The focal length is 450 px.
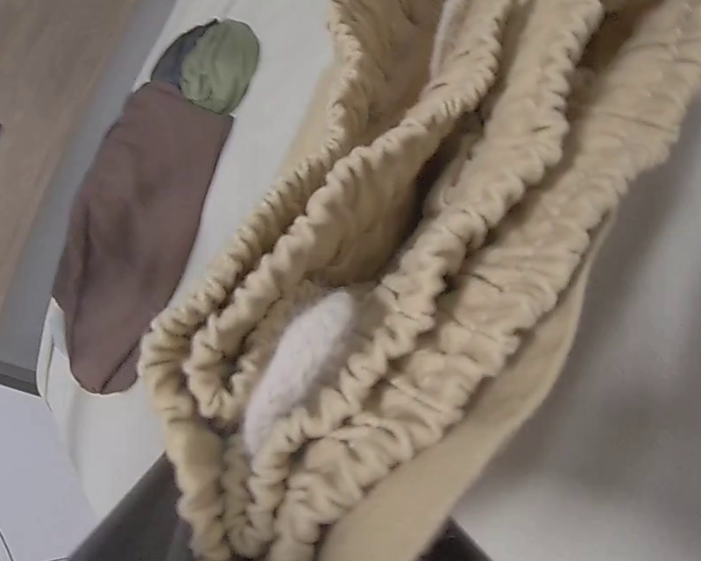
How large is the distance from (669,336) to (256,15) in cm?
51.5

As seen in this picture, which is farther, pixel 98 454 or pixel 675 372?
pixel 98 454

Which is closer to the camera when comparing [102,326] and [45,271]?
[102,326]

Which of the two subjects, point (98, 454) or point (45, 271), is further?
point (45, 271)

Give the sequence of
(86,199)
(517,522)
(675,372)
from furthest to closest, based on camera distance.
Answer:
1. (86,199)
2. (517,522)
3. (675,372)

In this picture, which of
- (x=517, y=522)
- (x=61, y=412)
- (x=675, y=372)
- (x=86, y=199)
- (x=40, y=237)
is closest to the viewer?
(x=675, y=372)

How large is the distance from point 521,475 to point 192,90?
476 millimetres

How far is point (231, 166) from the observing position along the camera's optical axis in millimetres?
401

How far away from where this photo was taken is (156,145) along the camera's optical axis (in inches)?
18.15

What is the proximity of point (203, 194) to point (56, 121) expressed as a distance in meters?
0.65

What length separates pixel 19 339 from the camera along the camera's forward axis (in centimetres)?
79.7

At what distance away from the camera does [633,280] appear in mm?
147

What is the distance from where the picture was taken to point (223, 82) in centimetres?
42.2

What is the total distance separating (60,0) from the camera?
2.473 feet

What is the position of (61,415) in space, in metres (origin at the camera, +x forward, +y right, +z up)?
(0.582, -0.408, -0.215)

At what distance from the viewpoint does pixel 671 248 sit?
139 millimetres

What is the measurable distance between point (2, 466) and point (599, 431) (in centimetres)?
111.9

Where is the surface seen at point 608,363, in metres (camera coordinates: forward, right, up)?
(0.148, 0.087, -0.030)

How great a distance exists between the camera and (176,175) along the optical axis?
0.43 meters

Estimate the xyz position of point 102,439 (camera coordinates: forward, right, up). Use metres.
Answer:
(0.434, -0.253, -0.178)

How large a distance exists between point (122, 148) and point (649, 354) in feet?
1.76

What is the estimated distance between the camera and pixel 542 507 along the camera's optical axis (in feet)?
0.49

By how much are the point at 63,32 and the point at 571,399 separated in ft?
3.59
